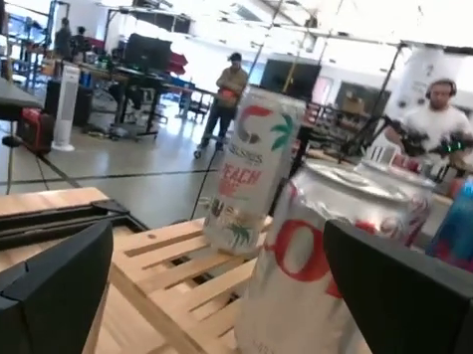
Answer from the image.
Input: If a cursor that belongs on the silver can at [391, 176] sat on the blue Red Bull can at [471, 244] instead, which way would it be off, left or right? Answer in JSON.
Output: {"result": "right"}
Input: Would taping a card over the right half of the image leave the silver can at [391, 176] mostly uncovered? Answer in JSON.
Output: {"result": "no"}
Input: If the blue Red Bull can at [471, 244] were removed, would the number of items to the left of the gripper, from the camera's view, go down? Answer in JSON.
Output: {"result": "no"}
